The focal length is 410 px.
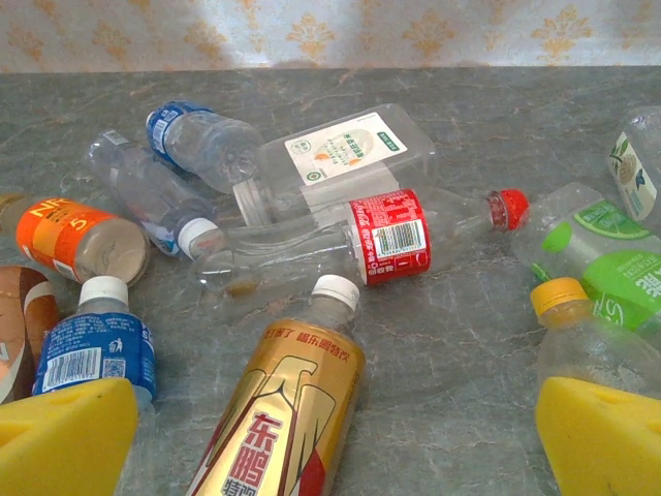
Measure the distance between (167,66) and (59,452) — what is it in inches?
23.60

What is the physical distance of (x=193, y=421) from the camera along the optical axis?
10.24 inches

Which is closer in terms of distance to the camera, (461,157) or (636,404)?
(636,404)

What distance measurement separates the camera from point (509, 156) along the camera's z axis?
0.380 m

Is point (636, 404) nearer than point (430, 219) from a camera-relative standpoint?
Yes

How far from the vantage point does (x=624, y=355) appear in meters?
0.202

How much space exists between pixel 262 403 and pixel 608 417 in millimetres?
159

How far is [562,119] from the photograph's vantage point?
40.5 centimetres

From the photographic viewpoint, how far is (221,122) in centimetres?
34.1

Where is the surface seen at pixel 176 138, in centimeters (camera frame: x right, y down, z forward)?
(-14.1, -9.4, 35.8)

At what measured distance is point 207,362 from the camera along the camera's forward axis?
0.935 feet

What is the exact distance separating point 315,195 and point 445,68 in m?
0.292

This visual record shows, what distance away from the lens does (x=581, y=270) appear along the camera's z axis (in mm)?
247

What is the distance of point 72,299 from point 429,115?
0.381 meters

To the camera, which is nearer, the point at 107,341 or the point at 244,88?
the point at 107,341

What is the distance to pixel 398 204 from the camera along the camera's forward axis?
0.898ft

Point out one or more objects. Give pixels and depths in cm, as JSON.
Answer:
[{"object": "red-label bottle", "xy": [387, 236], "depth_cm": 26.5}, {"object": "gold bottle", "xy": [289, 413], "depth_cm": 19.4}]

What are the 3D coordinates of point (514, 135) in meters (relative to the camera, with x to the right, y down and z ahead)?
(0.178, -0.108, 0.397)
